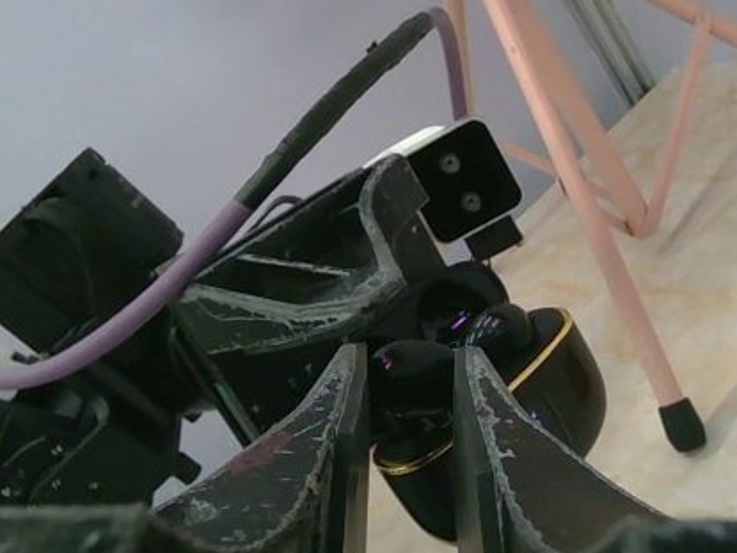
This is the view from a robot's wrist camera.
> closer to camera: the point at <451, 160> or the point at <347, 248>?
The point at <347, 248>
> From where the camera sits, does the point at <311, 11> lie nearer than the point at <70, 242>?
No
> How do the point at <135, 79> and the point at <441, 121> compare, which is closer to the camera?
The point at <135, 79>
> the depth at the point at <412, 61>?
0.753 meters
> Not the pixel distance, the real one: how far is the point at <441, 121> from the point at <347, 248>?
0.561 meters
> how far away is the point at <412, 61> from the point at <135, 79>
0.260 meters
